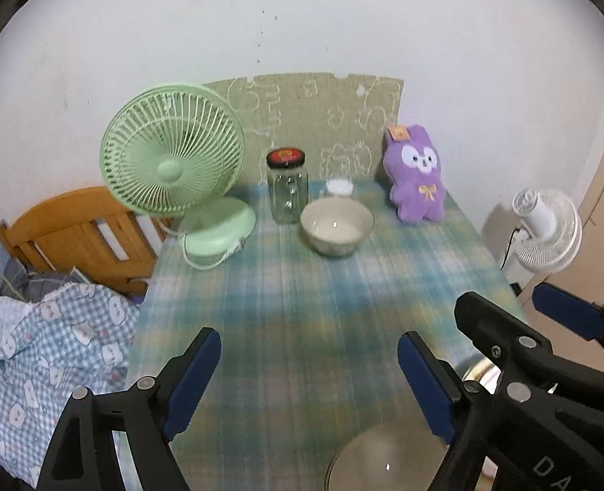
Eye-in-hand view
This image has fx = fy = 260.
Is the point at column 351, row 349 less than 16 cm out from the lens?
Nope

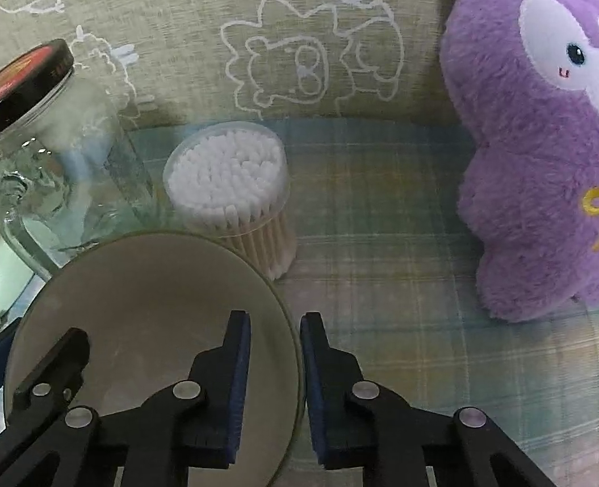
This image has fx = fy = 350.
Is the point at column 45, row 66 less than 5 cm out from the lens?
Nope

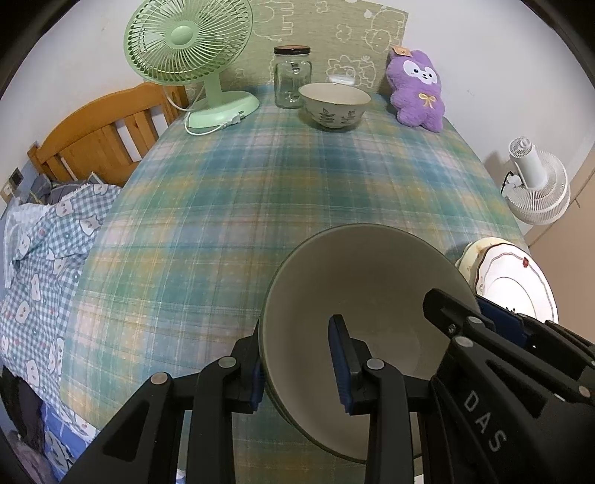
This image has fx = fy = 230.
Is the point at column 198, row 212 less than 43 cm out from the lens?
Yep

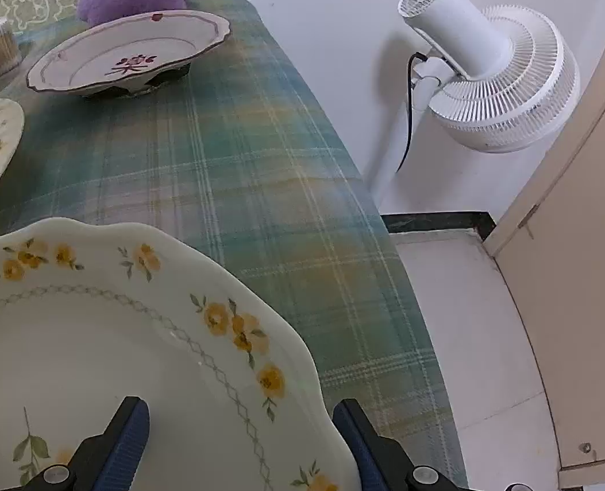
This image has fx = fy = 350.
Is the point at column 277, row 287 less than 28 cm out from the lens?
Yep

